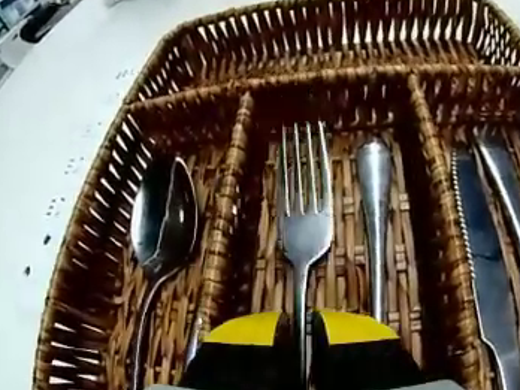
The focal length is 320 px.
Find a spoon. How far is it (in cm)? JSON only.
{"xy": [163, 224], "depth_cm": 14.3}
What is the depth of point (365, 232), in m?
0.142
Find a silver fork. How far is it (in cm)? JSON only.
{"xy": [307, 229], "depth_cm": 13.9}
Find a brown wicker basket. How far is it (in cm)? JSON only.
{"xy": [419, 97], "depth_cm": 13.0}
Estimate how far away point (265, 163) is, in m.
0.171
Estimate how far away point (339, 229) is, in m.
0.146
